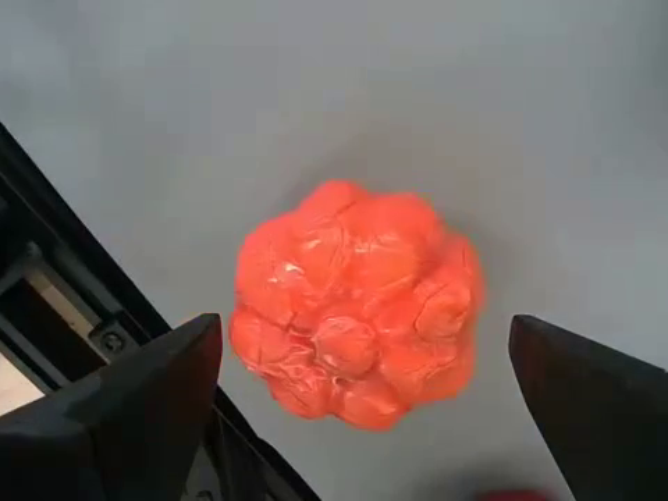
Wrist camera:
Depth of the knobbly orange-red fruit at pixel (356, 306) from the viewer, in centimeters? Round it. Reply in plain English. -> The knobbly orange-red fruit at pixel (356, 306) is at a depth of 12 centimeters.
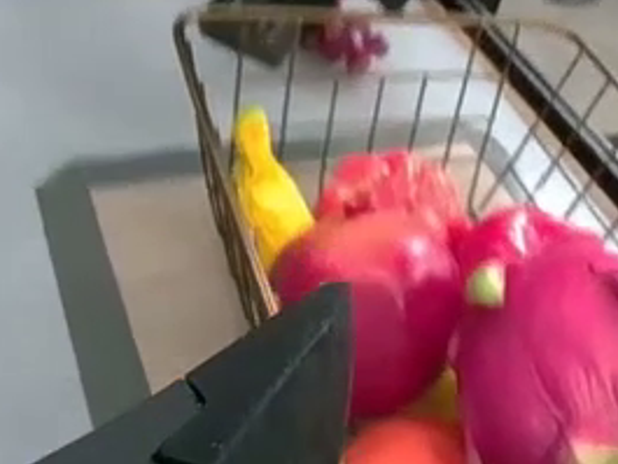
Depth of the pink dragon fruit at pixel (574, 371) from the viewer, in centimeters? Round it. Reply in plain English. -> The pink dragon fruit at pixel (574, 371) is at a depth of 21 centimeters.
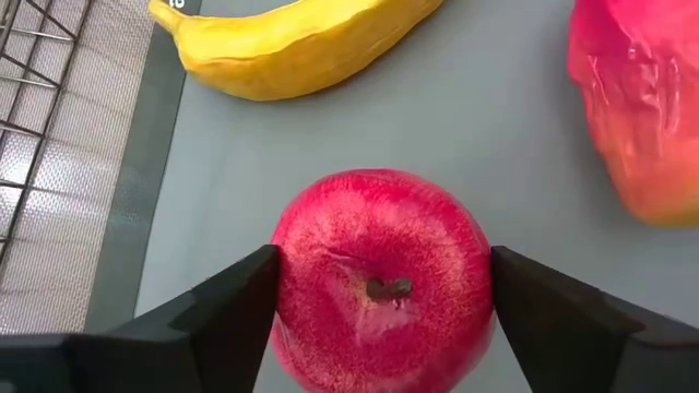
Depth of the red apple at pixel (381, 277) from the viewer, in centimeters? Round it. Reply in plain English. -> The red apple at pixel (381, 277) is at a depth of 10 centimeters.
